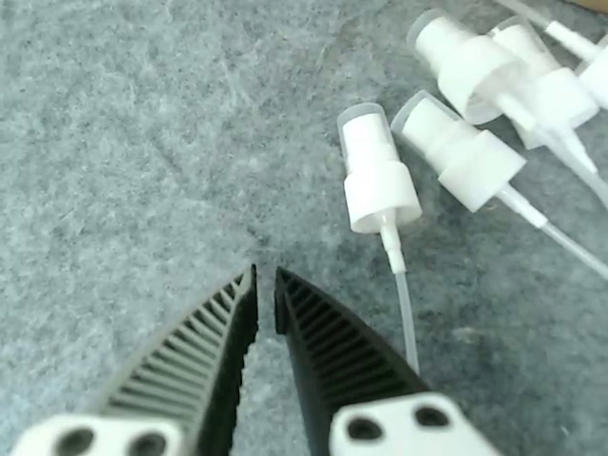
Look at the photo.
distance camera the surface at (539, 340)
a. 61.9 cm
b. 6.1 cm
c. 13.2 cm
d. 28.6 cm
c.

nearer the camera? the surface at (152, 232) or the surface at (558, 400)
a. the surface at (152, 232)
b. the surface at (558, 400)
b.

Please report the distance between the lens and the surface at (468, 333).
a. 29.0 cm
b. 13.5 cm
b.

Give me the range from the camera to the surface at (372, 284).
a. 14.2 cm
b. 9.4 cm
a.

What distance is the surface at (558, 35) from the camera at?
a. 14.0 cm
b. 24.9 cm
a.

